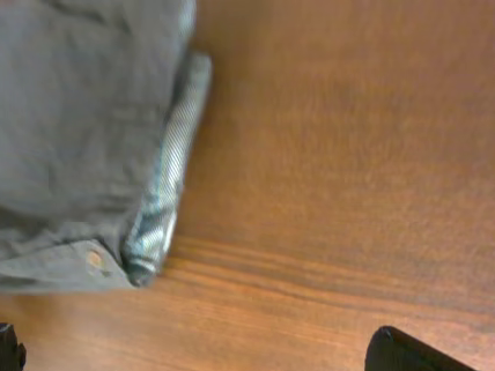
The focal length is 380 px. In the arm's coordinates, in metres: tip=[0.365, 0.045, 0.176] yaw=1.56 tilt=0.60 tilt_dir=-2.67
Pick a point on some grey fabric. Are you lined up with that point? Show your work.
Grey fabric: at (72, 98)
Where the gripper would land if lowered straight down: (273, 277)
Error right in the image ≈ -0.159 m
Error up in the image ≈ 0.144 m
Image right, in the arm's axes = (cos(yaw), sin(yaw)) = (cos(1.56), sin(1.56)) = (0.011, 1.000)
Image up, in the arm's axes = (-sin(yaw), cos(yaw)) = (-1.000, 0.011)
Move = error right * image right + error up * image up = -0.159 * (0.011, 1.000) + 0.144 * (-1.000, 0.011) = (-0.146, -0.157) m
Target = tip + move = (0.365, 0.045) + (-0.146, -0.157) = (0.219, -0.112) m
Length of the move = sqrt((-0.146)^2 + (-0.157)^2) = 0.214 m
Lined up (within 0.02 m)? 0.214 >= 0.02, so no
